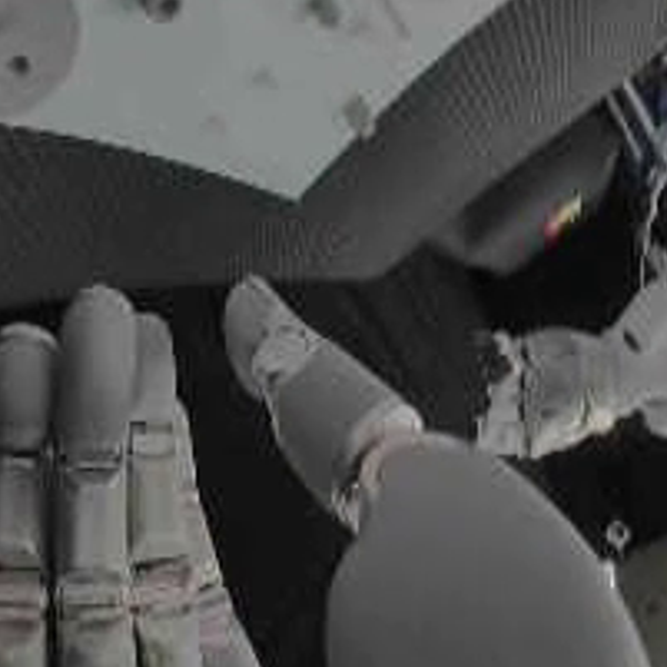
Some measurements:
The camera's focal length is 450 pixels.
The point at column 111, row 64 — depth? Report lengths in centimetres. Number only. 20.9
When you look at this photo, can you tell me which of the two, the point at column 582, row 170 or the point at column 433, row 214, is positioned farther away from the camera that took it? point at column 582, row 170
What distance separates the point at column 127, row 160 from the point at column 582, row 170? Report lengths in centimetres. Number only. 153.7
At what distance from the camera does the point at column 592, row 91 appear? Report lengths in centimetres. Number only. 62.4
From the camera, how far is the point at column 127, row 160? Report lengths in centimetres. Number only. 27.6
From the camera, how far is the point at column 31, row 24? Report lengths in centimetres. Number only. 14.5
